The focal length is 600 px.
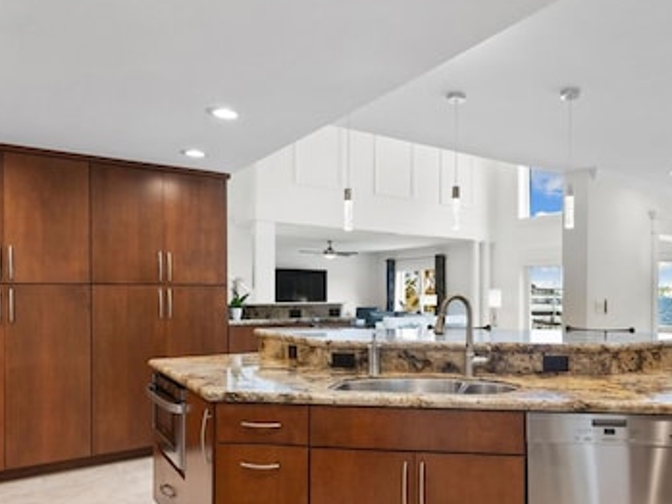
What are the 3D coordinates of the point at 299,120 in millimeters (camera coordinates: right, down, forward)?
(-182, -732, 3487)

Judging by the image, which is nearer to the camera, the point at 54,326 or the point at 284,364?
the point at 284,364

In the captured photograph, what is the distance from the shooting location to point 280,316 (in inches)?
309

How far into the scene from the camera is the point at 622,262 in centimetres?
548

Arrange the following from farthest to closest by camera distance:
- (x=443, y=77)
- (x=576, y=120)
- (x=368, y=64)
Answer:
(x=576, y=120)
(x=443, y=77)
(x=368, y=64)

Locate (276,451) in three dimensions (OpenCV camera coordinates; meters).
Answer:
(-0.22, 0.76, 2.29)

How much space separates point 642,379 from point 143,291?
11.9 feet

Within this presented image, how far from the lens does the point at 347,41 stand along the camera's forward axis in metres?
2.40

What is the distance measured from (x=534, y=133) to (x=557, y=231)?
16.4 ft

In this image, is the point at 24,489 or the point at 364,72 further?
the point at 24,489

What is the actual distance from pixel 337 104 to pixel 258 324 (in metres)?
2.79

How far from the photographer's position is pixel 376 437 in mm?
2164

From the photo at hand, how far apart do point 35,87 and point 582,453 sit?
296 centimetres

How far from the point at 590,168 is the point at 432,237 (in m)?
4.56

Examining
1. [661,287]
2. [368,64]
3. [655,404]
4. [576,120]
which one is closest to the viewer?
[655,404]

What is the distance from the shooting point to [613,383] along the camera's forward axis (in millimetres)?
2346

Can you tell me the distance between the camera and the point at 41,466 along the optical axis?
173 inches

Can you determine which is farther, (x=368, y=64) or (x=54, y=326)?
(x=54, y=326)

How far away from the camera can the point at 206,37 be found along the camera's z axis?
2472 mm

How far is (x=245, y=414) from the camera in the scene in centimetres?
234

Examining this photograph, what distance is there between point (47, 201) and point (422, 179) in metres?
6.01

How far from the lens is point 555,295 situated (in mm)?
9241

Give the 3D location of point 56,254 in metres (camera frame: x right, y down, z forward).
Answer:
(-1.87, 0.04, 4.49)
